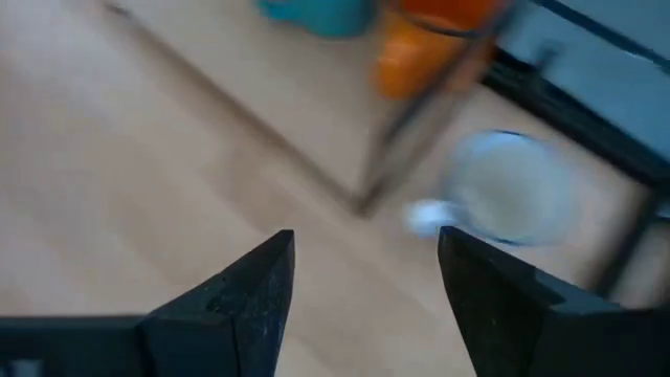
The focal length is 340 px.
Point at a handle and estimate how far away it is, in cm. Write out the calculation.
Position in the image: (431, 214)
Endpoints: (406, 217), (455, 217)
Size in pixels = 455 − 406 = 49 px
Physical size ≈ 5.0 cm
Depth = focal length × physical size / size in pixels = 340 × 5.0 / 49 = 34.7 cm
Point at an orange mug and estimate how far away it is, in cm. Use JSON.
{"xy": [417, 50], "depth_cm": 28.4}
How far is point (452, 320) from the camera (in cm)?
31.1
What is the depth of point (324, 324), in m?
0.311
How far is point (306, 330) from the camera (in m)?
0.310
